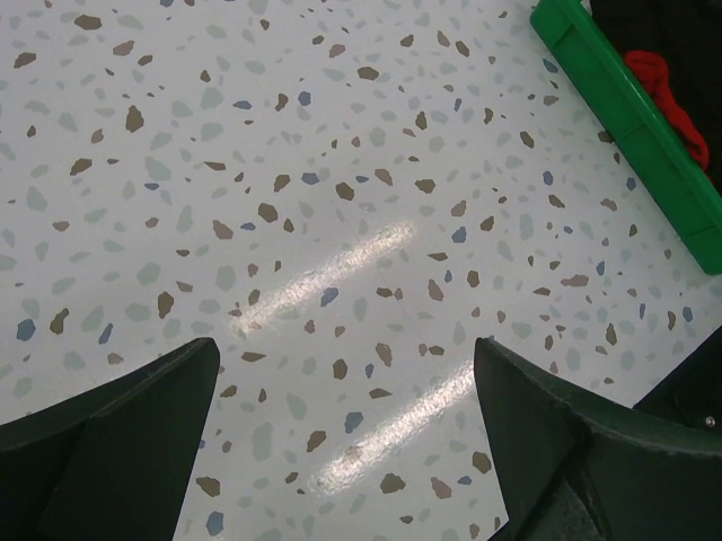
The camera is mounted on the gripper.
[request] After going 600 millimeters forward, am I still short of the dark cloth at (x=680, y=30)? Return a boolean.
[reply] False
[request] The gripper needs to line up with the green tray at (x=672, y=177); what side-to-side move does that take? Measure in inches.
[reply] To line the gripper up with the green tray at (x=672, y=177), it needs to move 12 inches to the right.
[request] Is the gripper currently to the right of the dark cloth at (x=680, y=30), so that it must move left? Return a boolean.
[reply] False
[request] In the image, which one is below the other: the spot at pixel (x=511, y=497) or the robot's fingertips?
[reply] The spot at pixel (x=511, y=497) appears below the robot's fingertips in the image.
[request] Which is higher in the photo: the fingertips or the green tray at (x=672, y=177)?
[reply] The green tray at (x=672, y=177) is higher in the photo.
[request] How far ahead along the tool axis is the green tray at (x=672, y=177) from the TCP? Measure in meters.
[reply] The along-axis distance from the fingertips to the green tray at (x=672, y=177) works out to 0.28 meters.
